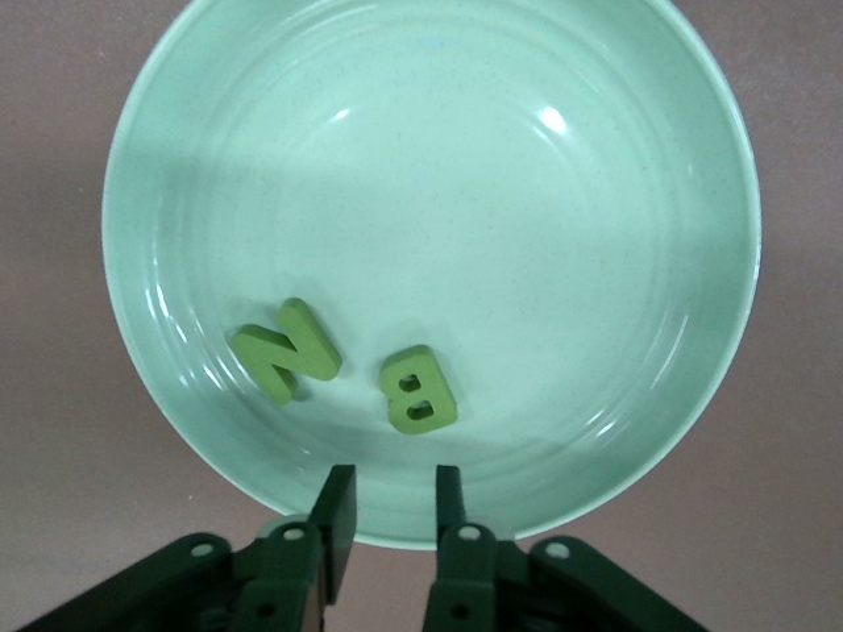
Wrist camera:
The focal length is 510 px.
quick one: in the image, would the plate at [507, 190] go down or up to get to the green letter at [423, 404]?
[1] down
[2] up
[1] down
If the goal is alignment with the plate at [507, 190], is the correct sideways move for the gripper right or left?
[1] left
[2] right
[2] right
